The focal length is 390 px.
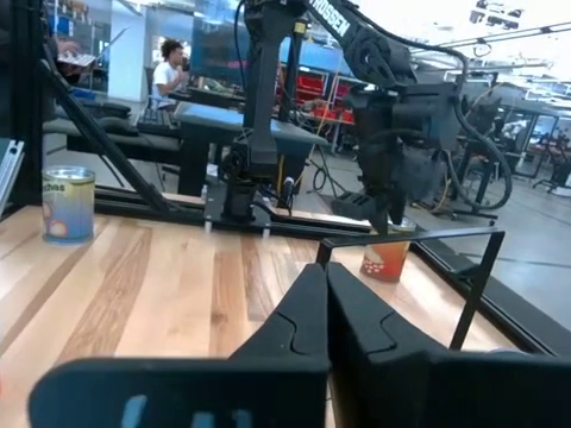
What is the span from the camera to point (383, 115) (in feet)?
1.621

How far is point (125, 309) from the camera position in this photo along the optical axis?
43.6 centimetres

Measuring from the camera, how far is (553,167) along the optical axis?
536.2cm

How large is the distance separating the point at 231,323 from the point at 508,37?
603.4 cm

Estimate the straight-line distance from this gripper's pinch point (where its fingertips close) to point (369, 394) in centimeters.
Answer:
4.7

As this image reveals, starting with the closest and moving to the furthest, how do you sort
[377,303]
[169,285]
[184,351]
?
[377,303] → [184,351] → [169,285]

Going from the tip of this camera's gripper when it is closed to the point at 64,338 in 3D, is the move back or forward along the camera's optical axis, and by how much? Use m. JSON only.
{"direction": "forward", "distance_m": 0.261}

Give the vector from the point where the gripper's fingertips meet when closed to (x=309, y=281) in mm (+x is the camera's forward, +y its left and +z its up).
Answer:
(-18, 3, 3)

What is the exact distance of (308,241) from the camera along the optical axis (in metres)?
0.759

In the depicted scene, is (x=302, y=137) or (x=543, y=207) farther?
(x=543, y=207)

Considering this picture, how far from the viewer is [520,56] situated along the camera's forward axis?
5.133 m

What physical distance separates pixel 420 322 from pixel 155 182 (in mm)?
923

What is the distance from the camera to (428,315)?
1.844ft

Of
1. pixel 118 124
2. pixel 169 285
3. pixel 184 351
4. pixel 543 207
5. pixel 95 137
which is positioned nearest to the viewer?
pixel 184 351

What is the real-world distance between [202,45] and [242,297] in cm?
329.2

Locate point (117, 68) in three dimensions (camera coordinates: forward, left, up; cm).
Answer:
(397.7, 175.5, 151.6)

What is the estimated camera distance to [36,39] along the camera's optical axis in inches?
23.43

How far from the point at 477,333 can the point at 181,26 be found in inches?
156.60

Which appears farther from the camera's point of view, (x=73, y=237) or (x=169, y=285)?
(x=73, y=237)

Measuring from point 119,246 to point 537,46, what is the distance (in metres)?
6.084

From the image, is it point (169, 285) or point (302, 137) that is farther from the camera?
point (302, 137)

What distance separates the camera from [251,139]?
0.667 meters

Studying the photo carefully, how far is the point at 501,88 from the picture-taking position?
17.458ft

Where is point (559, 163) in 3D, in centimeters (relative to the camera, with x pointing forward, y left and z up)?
(535.7, -378.0, 69.5)

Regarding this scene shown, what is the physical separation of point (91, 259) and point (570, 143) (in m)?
6.388

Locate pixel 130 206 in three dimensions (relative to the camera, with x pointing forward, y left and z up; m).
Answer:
(0.718, 0.292, 0.014)

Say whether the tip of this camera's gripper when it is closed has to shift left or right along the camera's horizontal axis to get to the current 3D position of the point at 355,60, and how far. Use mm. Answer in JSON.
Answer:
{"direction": "right", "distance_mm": 80}
